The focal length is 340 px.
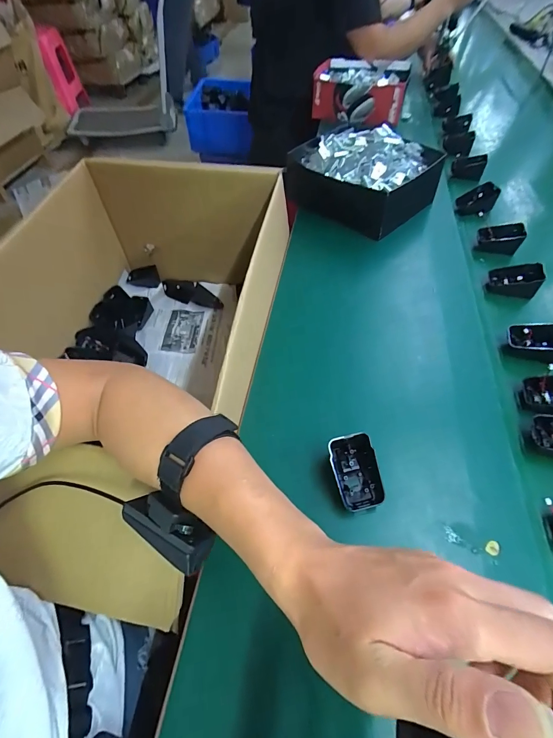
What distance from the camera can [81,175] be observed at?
2.042 feet

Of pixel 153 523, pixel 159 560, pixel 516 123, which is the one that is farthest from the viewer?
pixel 516 123

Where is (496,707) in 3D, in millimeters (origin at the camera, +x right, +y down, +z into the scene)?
(75, 115, 117)

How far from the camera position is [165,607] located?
0.330 m

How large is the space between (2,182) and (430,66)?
7.555ft

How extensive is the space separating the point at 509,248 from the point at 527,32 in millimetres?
1753

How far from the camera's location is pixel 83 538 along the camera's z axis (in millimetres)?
320

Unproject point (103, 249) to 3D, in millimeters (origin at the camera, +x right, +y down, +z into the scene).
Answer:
(-347, -239, 689)

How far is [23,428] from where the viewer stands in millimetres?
231

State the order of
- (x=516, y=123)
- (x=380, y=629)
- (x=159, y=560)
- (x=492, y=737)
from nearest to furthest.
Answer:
(x=492, y=737) → (x=380, y=629) → (x=159, y=560) → (x=516, y=123)

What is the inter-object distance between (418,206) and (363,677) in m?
0.701

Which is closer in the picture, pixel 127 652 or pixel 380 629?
pixel 380 629

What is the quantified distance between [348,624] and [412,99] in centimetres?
128.8

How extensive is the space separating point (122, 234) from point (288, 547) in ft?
2.685

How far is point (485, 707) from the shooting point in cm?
11.8

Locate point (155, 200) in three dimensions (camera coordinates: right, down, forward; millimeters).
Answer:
(-242, -336, 686)

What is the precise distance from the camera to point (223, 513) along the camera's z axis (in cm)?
21.9

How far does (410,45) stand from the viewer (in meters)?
1.054

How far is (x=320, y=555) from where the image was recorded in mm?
191

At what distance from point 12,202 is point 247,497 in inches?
105.25

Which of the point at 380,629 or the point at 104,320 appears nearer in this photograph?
the point at 380,629

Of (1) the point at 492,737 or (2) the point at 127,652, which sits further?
(2) the point at 127,652

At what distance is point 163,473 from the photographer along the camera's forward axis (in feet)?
0.803
